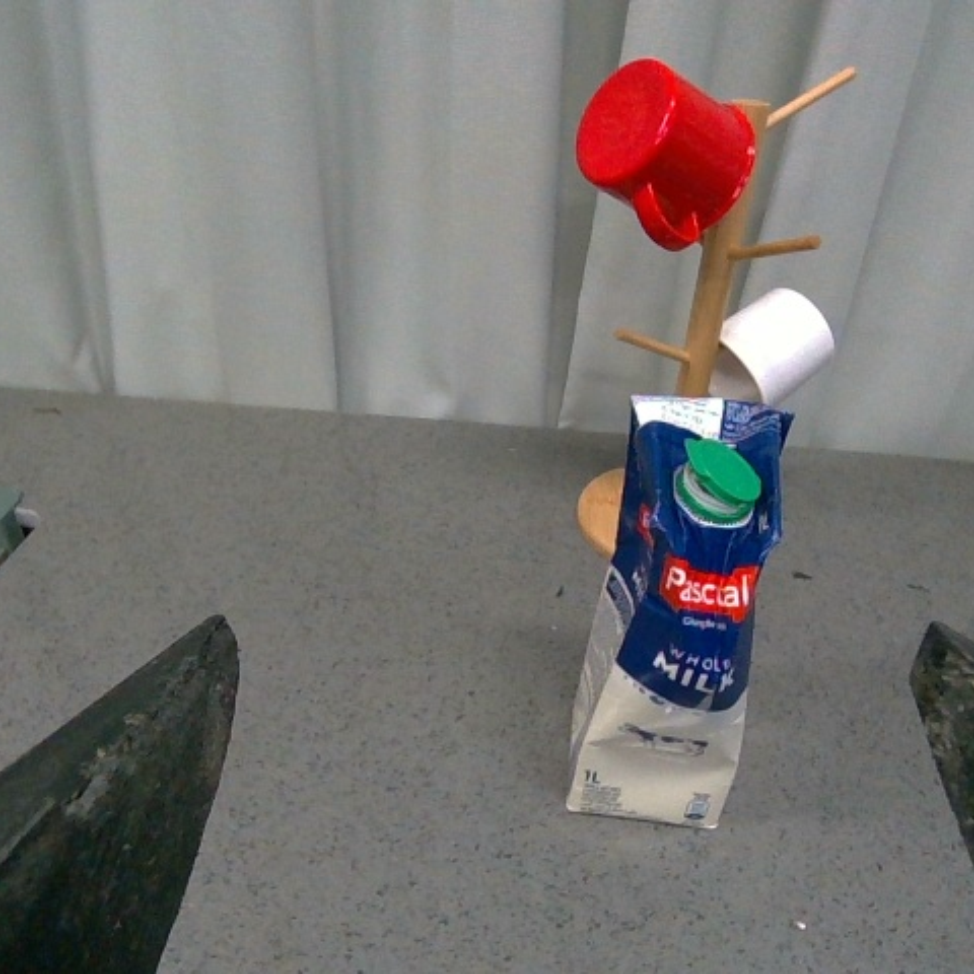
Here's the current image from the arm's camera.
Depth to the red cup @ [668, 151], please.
39.9 cm

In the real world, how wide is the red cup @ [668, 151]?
9.2 cm

